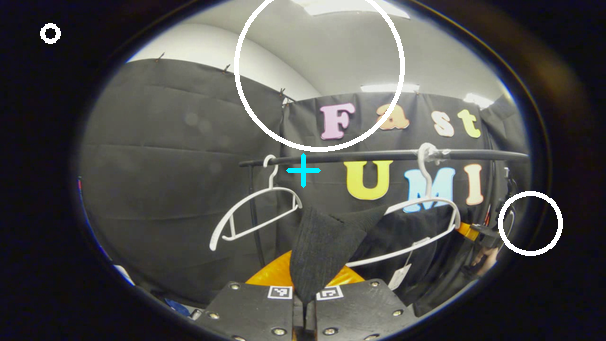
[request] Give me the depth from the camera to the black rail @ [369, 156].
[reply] 9.4 inches.
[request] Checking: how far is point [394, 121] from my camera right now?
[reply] 35.6 inches.
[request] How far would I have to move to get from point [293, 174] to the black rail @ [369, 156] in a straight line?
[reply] 36.3 inches.
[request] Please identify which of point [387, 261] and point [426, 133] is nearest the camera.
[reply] Point [387, 261].
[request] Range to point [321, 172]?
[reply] 42.3 inches.
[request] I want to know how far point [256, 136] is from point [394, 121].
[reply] 40.5 inches.
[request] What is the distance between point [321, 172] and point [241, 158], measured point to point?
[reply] 22.2 inches.
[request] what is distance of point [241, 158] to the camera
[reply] 36.3 inches.
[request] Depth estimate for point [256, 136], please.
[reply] 41.6 inches.
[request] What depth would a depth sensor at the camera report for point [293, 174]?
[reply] 45.0 inches.
